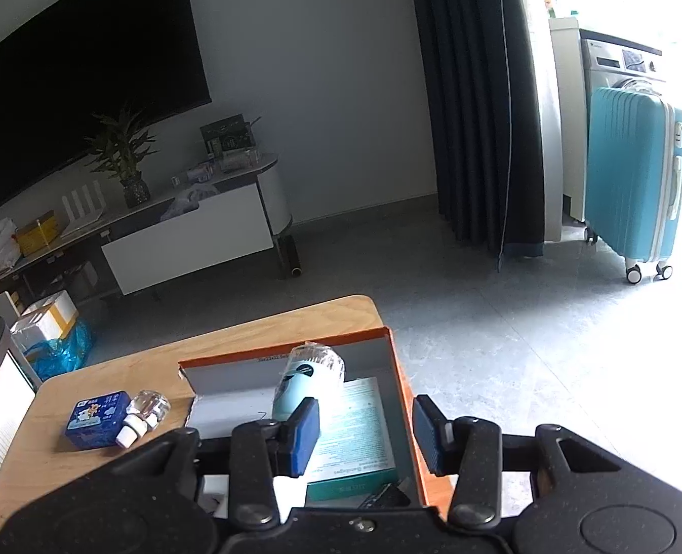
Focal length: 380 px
Tell me: the light-blue bottle or the surface at 655,263, which is nearer the camera?
Answer:
light-blue bottle
What depth would a depth sensor at the camera report for the teal suitcase? Use meters. Leave out the unit.
Answer:
0.868
Find a packet and give the pixel.
Answer:
93,418
